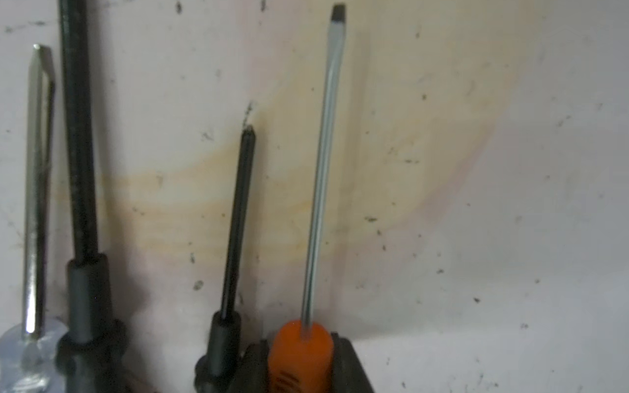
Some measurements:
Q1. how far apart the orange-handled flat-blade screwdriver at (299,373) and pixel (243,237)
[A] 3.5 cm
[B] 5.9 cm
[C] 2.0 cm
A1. [A] 3.5 cm

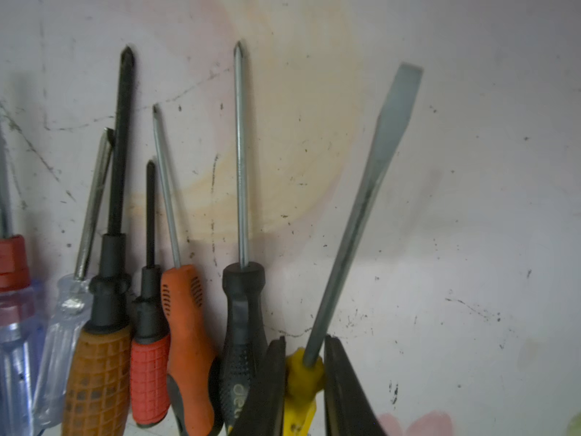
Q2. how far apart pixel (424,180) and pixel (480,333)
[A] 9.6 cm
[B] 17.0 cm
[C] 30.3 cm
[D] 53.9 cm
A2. [A] 9.6 cm

